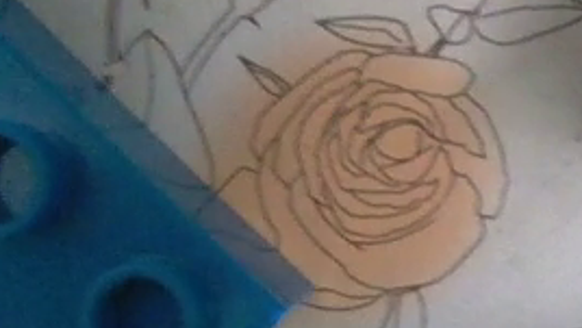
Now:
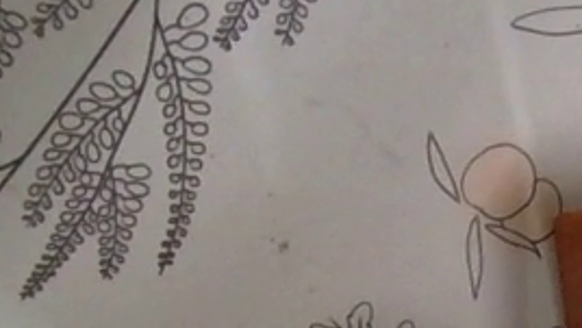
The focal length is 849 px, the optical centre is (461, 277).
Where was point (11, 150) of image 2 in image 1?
out of view
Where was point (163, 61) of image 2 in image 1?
out of view
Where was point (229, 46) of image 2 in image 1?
out of view
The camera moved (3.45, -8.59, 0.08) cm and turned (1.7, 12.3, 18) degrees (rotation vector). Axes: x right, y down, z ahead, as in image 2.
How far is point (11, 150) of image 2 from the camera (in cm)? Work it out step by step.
Match in image 1: out of view, so can't triangulate
Depth: about 8.8 cm
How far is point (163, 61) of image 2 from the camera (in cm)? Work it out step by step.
Match in image 1: out of view, so can't triangulate
Depth: about 9.1 cm
